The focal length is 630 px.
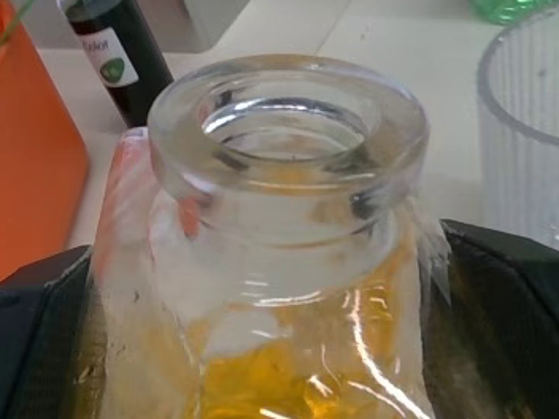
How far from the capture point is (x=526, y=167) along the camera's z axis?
0.171m

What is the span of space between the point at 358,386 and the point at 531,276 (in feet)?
0.078

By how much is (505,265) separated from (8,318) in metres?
0.059

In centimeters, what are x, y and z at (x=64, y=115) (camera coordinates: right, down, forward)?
(-11.7, -5.1, 32.9)

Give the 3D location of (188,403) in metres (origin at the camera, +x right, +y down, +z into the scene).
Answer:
(-0.011, 0.023, 0.073)

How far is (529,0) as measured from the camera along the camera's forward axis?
32.3 cm

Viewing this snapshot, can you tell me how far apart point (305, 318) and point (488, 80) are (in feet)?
0.422

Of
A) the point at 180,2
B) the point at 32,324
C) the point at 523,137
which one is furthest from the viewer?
the point at 180,2

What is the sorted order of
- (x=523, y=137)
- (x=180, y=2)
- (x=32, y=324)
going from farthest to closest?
1. (x=180, y=2)
2. (x=523, y=137)
3. (x=32, y=324)

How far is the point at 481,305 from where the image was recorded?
84mm

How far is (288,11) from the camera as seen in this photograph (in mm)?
419

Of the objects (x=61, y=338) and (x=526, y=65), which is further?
(x=526, y=65)

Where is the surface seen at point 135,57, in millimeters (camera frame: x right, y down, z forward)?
(-76, -81, 325)

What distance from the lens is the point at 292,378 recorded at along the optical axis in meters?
0.076

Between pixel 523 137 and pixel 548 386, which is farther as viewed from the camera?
pixel 523 137

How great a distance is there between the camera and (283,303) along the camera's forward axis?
0.081 meters

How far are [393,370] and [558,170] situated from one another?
109mm

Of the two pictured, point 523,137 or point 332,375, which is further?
point 523,137

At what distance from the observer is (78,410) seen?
0.242ft

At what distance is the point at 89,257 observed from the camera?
0.089 m

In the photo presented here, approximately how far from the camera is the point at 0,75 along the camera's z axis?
0.264 m

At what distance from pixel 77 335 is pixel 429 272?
0.155ft
